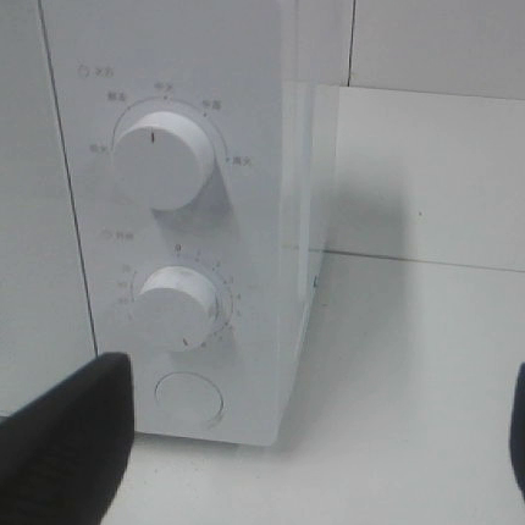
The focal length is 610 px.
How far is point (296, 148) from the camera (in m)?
0.281
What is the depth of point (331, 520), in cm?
30.7
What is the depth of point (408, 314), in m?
0.472
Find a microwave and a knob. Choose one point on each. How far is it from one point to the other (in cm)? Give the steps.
Microwave: pixel (138, 120), depth ≈ 24.8 cm
Knob: pixel (162, 154), depth ≈ 23.8 cm
Difference across the image ≈ 2.0 cm
Depth difference = 24.8 − 23.8 = 1.0 cm
Distance = √(difference across the image² + depth difference²) = √(2.0² + 1.0²) = 2.2 cm
